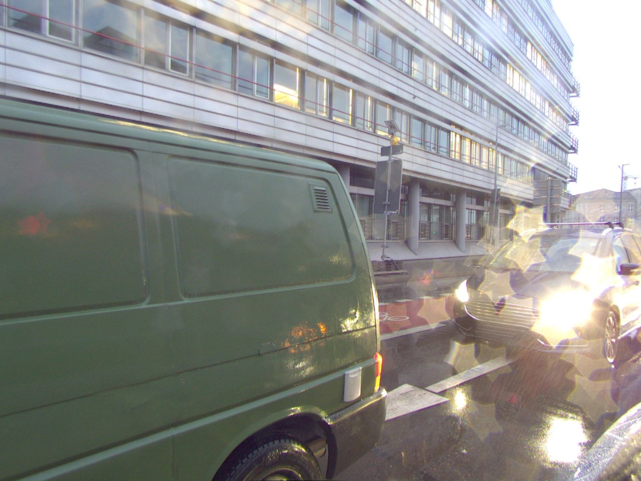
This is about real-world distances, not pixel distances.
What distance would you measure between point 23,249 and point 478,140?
2831 cm

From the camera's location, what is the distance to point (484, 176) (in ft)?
87.8

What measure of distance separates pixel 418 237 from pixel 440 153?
463cm

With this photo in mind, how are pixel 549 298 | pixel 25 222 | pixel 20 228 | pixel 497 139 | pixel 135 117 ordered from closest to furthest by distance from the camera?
pixel 25 222
pixel 20 228
pixel 135 117
pixel 549 298
pixel 497 139

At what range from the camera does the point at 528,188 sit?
33.5 m

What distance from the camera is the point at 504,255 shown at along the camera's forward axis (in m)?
6.77

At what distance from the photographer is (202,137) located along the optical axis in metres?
1.55

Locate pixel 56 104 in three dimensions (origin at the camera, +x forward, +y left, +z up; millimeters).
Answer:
(1264, 873, 435)

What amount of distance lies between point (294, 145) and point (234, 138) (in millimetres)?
294

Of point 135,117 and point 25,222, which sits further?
point 135,117

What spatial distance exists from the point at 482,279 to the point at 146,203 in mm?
5168

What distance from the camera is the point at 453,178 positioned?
23.6 meters

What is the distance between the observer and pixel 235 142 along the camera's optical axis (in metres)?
1.65

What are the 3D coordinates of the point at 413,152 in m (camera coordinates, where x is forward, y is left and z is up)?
(20.07, -4.59, 4.21)

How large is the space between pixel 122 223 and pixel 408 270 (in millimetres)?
15301

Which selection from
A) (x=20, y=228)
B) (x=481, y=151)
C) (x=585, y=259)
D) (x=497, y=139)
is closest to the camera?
(x=20, y=228)

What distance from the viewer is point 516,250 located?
24.2ft

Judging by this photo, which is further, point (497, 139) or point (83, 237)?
point (497, 139)

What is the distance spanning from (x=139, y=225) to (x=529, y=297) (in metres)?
4.77

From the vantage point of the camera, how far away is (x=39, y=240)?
112cm

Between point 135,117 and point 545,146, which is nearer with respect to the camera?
point 135,117

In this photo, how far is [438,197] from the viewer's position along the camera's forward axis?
80.2ft

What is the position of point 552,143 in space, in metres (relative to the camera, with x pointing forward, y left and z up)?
(38.81, -21.89, 8.85)
